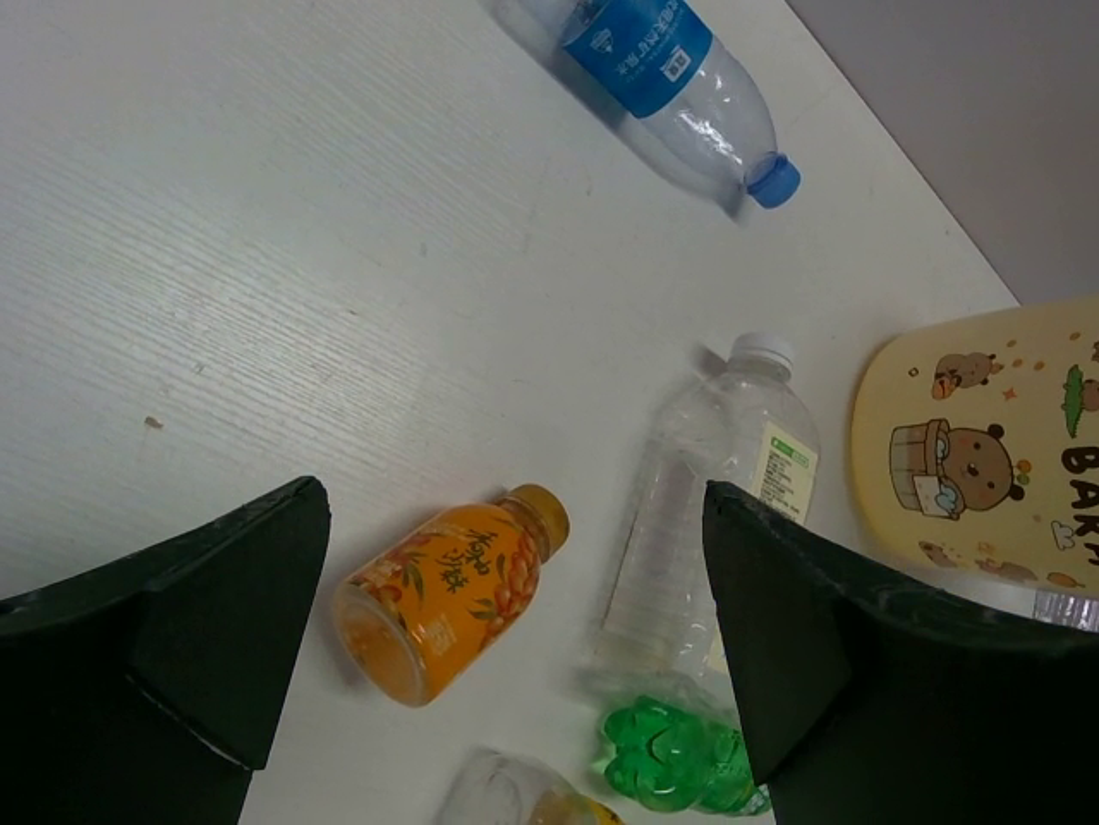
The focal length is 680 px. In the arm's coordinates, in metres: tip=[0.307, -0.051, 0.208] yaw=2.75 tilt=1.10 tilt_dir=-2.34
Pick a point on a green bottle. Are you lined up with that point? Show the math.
Green bottle: pixel (680, 760)
Spot straight below the gripper: (280, 487)
Offset right in the picture ≈ 0.210 m
Offset up in the picture ≈ -0.154 m
Picture right, in the arm's axes = (cos(yaw), sin(yaw)) = (cos(2.75), sin(2.75)) = (-0.924, 0.382)
Picture up, in the arm's axes = (-sin(yaw), cos(yaw)) = (-0.382, -0.924)
Move = offset right × picture right + offset up × picture up = 0.210 × (-0.924, 0.382) + (-0.154) × (-0.382, -0.924) = (-0.135, 0.223) m
Goal = tip + move = (0.307, -0.051) + (-0.135, 0.223) = (0.172, 0.172) m
Distance to move = √((-0.135)² + 0.223²) = 0.261 m
Lined up (within 0.02 m)? 0.261 ≥ 0.02, so no
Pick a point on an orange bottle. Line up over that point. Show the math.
Orange bottle: pixel (421, 611)
Spot straight below the gripper: (280, 487)
Offset right in the picture ≈ 0.039 m
Offset up in the picture ≈ -0.049 m
Picture right, in the arm's axes = (cos(yaw), sin(yaw)) = (cos(2.75), sin(2.75)) = (-0.924, 0.382)
Picture up, in the arm's axes = (-sin(yaw), cos(yaw)) = (-0.382, -0.924)
Move = offset right × picture right + offset up × picture up = 0.039 × (-0.924, 0.382) + (-0.049) × (-0.382, -0.924) = (-0.017, 0.060) m
Goal = tip + move = (0.307, -0.051) + (-0.017, 0.060) = (0.290, 0.009) m
Distance to move = √((-0.017)² + 0.060²) = 0.062 m
Lined up to begin with (within 0.02 m)? 0.062 ≥ 0.02, so no
